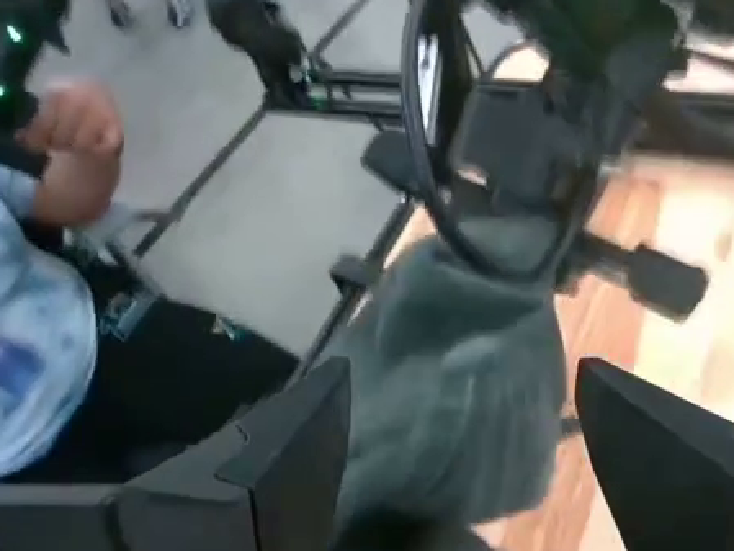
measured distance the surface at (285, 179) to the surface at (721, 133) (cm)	172.4
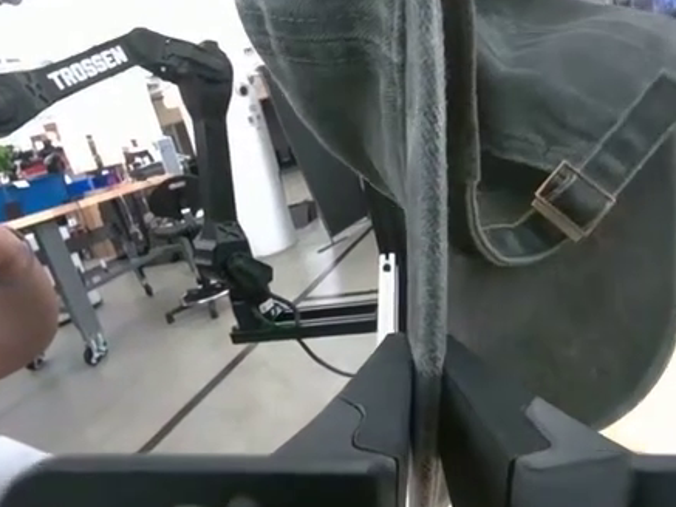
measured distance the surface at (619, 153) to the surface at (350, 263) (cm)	357.0
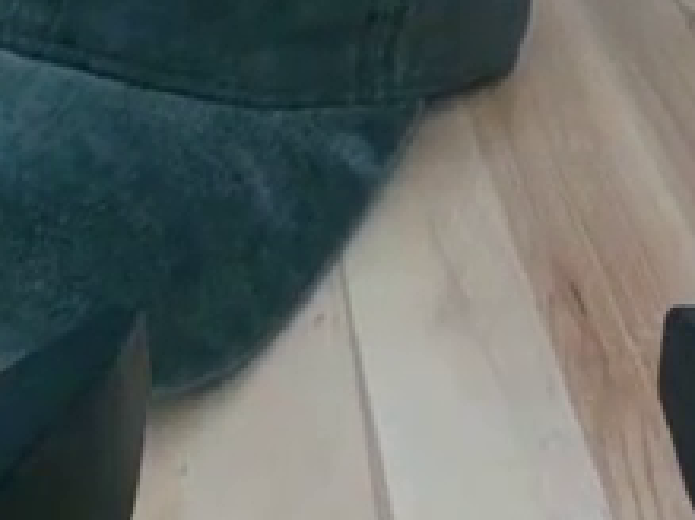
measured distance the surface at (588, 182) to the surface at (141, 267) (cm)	12.2
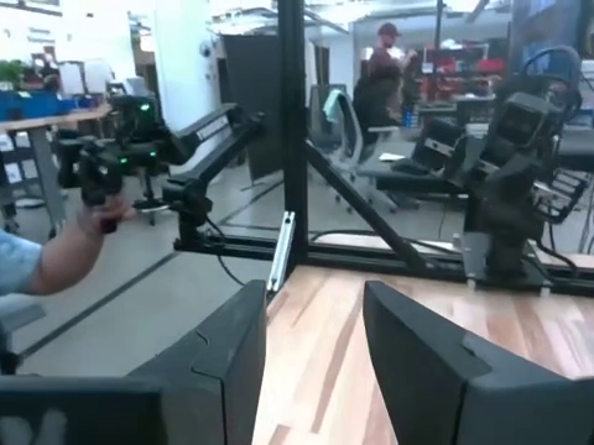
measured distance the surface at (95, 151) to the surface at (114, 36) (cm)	443.4
